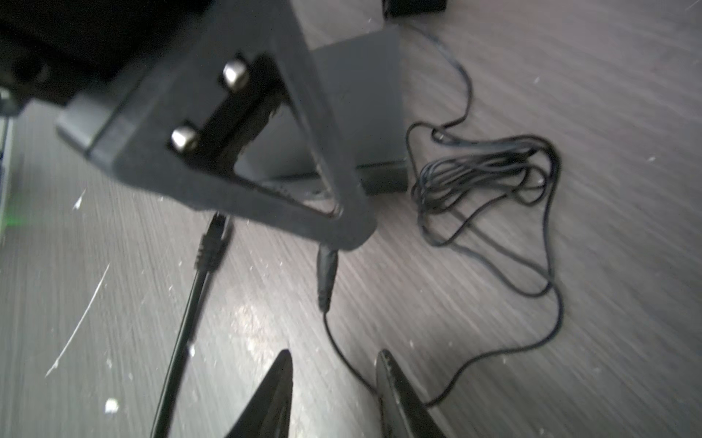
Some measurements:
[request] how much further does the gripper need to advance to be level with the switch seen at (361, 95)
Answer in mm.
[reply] ~102 mm
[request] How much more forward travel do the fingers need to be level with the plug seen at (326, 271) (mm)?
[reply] ~17 mm
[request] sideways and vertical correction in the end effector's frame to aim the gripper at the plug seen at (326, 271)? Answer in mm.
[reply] left by 3 mm, then up by 27 mm
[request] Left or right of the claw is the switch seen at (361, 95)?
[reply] right
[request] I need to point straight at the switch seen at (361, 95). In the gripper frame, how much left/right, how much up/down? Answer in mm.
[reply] right by 17 mm, then up by 84 mm
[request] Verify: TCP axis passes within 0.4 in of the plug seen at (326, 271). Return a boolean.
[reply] false
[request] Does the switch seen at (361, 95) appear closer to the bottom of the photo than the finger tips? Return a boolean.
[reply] false
